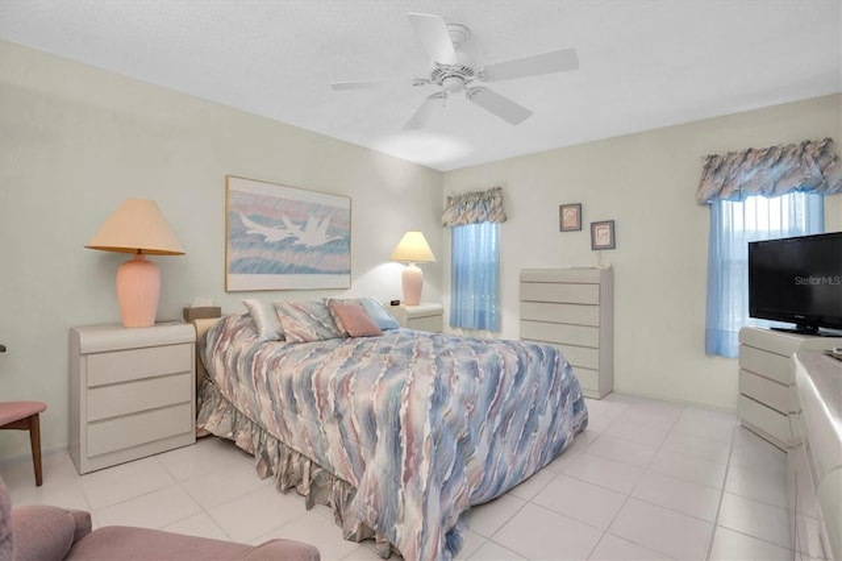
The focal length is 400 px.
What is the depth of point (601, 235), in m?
4.023
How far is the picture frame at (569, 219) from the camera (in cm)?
424.2
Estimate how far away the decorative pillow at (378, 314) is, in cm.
345.1
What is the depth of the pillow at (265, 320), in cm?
283.2
